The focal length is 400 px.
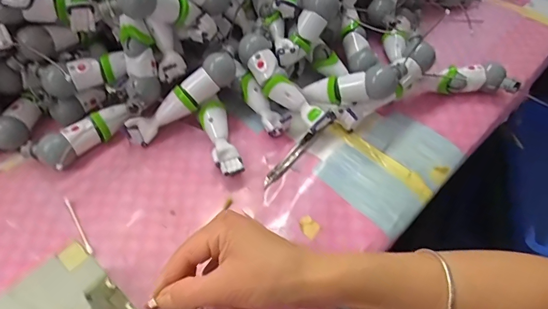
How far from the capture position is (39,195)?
0.41 meters

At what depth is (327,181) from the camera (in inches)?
16.47

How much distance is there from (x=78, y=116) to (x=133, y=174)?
0.11 m

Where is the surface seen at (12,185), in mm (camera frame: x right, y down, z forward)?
(-270, 32, 418)

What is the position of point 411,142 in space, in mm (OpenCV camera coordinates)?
(154, -13, 455)

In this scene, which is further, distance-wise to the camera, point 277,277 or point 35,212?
point 35,212

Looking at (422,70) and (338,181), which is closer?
(338,181)

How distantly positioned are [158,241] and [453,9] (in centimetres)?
52.8

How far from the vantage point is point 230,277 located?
0.28 metres

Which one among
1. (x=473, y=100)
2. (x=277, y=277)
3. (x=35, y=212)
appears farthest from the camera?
(x=473, y=100)

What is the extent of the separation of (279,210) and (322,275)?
128 millimetres

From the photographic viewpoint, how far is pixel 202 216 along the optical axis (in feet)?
1.28

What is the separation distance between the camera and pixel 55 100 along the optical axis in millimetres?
447

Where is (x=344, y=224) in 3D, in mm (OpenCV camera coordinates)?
(68, 67, 390)

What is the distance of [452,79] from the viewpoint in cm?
47.1

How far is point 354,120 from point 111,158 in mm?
269

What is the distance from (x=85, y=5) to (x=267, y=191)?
0.881 feet

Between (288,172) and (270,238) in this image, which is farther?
(288,172)

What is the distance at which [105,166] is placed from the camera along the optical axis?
0.43 meters

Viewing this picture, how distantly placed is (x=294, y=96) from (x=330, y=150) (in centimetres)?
7.1

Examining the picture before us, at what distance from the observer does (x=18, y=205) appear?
1.318 feet

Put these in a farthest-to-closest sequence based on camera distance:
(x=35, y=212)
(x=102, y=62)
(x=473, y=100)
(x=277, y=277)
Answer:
(x=473, y=100)
(x=102, y=62)
(x=35, y=212)
(x=277, y=277)

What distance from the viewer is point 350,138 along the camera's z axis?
459 mm
